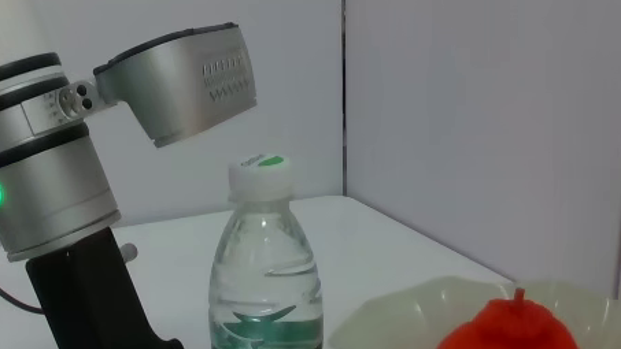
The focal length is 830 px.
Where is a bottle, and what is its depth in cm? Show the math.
Position in the image: (265, 290)
Endpoints: (210, 326), (322, 326)
Apparent size = 322 − 210 = 112 px
Actual size ≈ 5.7 cm
Depth = focal length × actual size ÷ apparent size = 830 × 5.7 ÷ 112 = 42.2 cm
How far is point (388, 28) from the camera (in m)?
0.822
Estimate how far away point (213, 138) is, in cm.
89.9
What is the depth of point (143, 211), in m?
0.901
